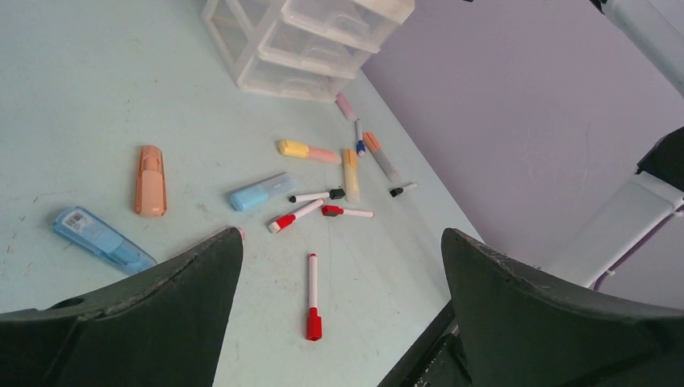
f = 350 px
the red-capped marker at [314, 322] offset left or right of the fingertips = left: 1.2 inches
left or right from the jaws to the blue highlighter at [79, 226] = left
TCP to the blue highlighter at [79, 226] along tool axis = 3.0 inches
jaw tips to the orange highlighter at [150, 189] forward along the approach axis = 5.4 inches
